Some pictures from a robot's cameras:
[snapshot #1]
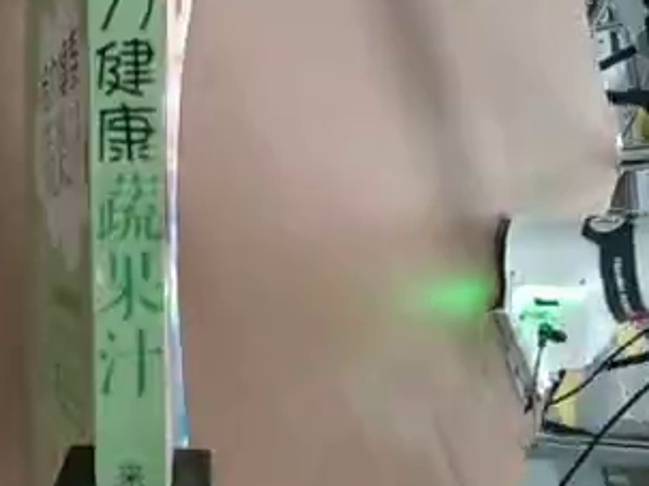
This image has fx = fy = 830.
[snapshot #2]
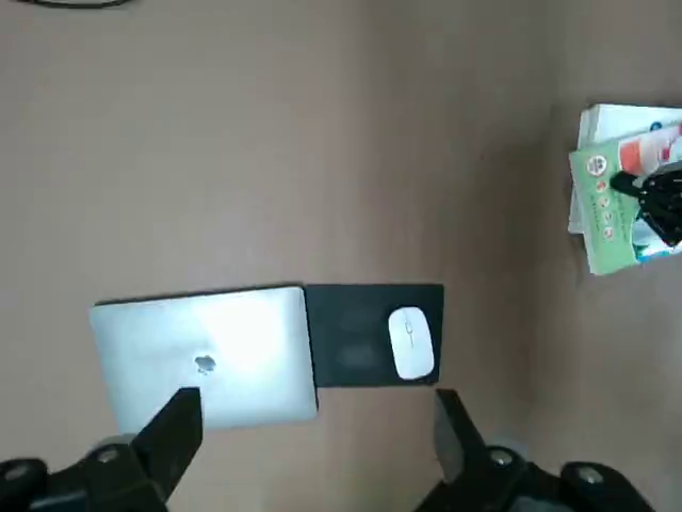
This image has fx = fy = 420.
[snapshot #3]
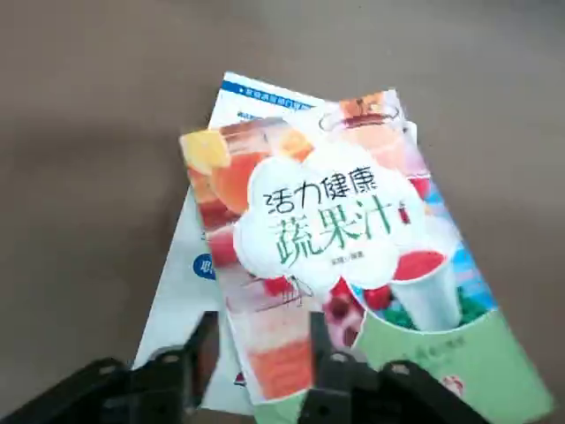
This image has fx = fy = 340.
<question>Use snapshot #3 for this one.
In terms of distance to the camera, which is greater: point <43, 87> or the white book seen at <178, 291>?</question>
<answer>Point <43, 87></answer>
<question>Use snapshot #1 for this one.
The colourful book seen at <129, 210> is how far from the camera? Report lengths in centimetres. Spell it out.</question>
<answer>Thirteen centimetres</answer>
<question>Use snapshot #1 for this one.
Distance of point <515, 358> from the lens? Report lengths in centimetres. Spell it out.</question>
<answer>One hundred six centimetres</answer>
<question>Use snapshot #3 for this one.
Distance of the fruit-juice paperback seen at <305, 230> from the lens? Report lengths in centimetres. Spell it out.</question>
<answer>Twenty-five centimetres</answer>
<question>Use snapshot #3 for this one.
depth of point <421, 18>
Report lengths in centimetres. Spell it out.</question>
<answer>Forty-two centimetres</answer>
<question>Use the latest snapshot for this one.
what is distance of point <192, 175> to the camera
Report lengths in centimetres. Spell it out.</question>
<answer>Twenty-six centimetres</answer>
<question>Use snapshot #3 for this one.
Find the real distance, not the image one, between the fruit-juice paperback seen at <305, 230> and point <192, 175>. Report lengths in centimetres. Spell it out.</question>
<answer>Nine centimetres</answer>
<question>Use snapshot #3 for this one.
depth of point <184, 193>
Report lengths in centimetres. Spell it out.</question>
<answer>Twenty-eight centimetres</answer>
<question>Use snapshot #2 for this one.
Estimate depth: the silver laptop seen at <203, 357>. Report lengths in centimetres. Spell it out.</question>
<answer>Sixty centimetres</answer>
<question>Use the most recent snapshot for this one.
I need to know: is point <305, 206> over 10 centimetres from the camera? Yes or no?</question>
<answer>Yes</answer>
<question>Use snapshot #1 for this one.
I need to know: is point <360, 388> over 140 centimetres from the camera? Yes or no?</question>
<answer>No</answer>
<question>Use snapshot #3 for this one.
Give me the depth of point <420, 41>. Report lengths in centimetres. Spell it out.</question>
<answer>Forty centimetres</answer>
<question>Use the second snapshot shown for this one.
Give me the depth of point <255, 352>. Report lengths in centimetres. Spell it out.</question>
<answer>Sixty centimetres</answer>
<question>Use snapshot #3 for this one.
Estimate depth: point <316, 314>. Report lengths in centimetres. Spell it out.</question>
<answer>Fourteen centimetres</answer>
